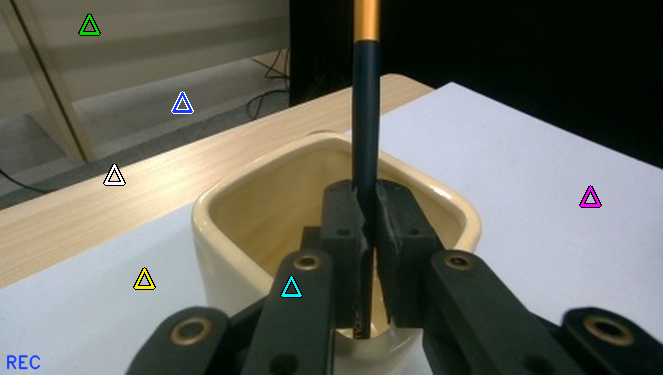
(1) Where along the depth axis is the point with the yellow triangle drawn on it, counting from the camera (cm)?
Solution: Measured from the camera, the point with the yellow triangle drawn on it is 20.7 centimetres away.
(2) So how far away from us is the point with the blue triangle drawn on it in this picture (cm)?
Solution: From the viewpoint of this photo, the point with the blue triangle drawn on it is 157.4 centimetres away.
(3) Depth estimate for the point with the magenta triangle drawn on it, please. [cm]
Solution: The z-distance from the camera to the point with the magenta triangle drawn on it is 32.7 centimetres.
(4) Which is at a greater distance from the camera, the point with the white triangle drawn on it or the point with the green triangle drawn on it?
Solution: Measured from the camera, the farther of the point with the white triangle drawn on it and the point with the green triangle drawn on it is the point with the green triangle drawn on it.
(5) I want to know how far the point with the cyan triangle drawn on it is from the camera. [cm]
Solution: The estimated depth of the point with the cyan triangle drawn on it from the camera is 6.3 centimetres.
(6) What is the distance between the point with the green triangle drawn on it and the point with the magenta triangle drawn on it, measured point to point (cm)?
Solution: Between the point with the green triangle drawn on it and the point with the magenta triangle drawn on it, the distance is 132.4 centimetres.
